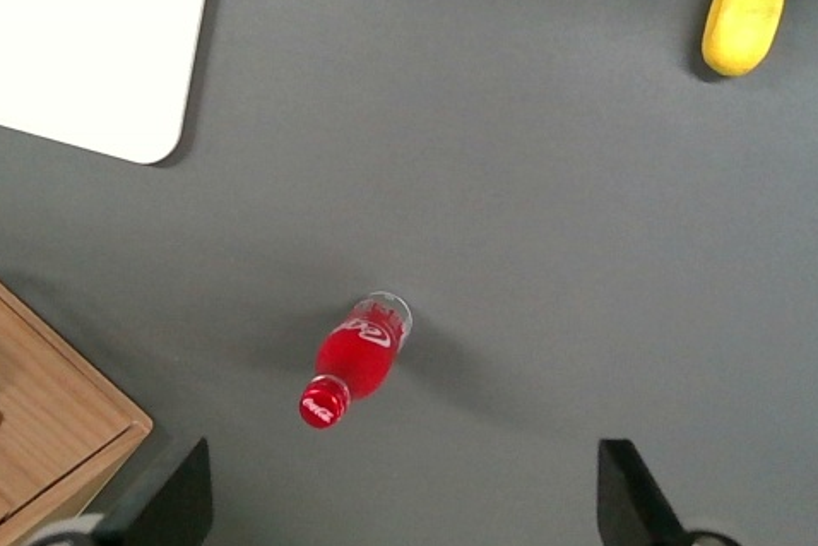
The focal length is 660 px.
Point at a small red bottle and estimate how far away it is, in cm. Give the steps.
Pixel: (355, 358)
Endpoints: (324, 344), (383, 378)
Size in the image = √((383 − 324)² + (378 − 344)²) = 68 px
Real size ≈ 5.0 cm
Depth = focal length × real size ÷ size in the image = 660 × 5.0 ÷ 68 = 48.5 cm
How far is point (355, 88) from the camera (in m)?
0.569
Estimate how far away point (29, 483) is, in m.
0.493
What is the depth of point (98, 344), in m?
0.635
